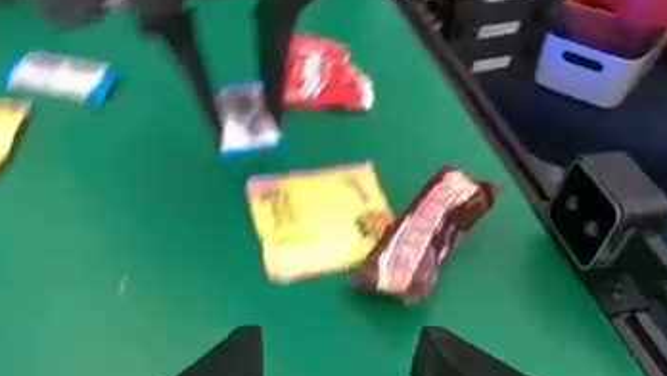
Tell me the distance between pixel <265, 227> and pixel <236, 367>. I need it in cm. 26.9 cm
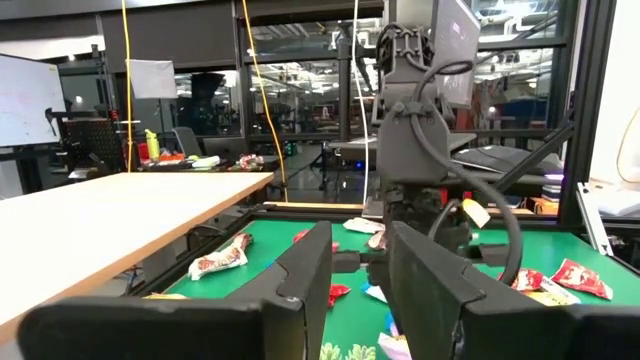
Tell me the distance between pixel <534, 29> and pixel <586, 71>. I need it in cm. 313.2 cm
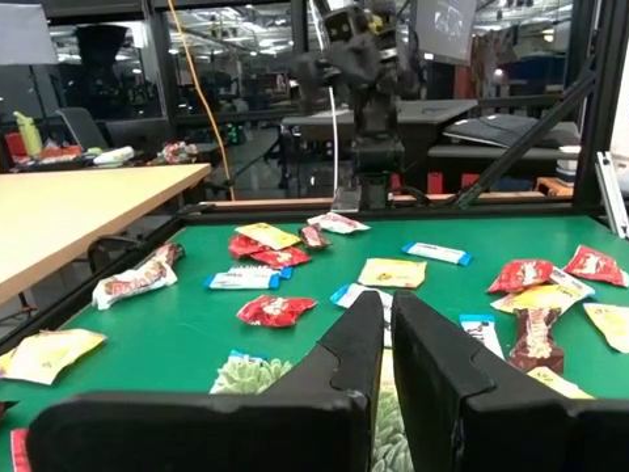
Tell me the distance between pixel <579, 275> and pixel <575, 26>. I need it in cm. 341.2 cm
